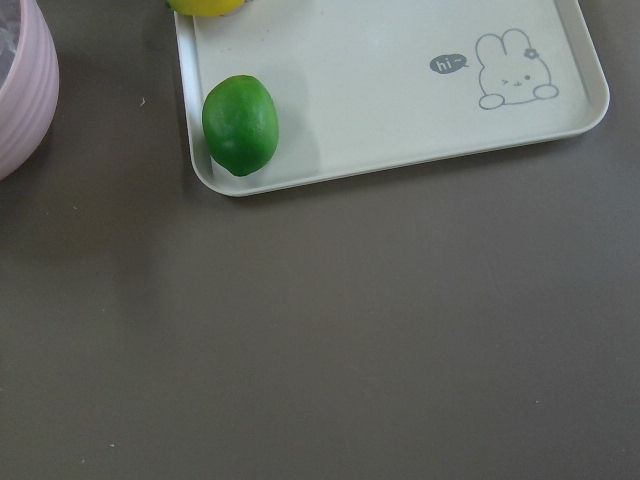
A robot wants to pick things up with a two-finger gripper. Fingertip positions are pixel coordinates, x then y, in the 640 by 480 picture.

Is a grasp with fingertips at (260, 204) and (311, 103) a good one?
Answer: No

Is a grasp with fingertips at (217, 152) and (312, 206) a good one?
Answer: No

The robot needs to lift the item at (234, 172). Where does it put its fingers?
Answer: [[195, 145], [293, 123]]

